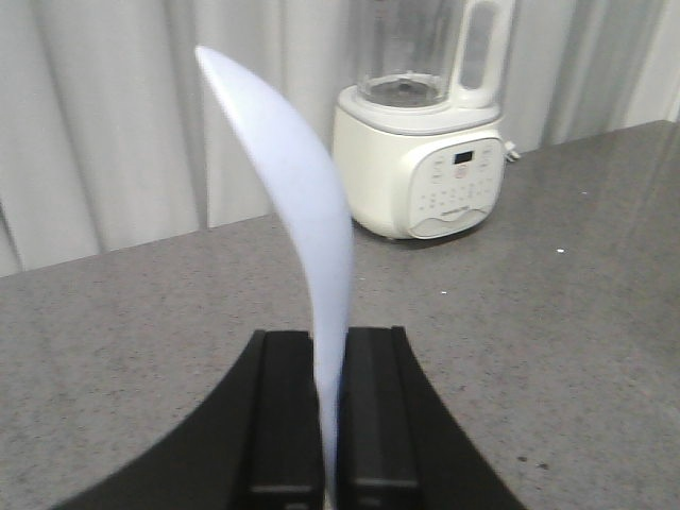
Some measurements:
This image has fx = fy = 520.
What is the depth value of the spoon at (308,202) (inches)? 3.8 in
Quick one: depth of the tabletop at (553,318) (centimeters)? 59.6 cm
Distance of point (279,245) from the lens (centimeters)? 72.0 cm
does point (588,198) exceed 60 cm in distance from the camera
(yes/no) yes
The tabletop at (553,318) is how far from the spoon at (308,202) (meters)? 0.574 m
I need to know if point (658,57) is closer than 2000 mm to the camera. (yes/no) yes
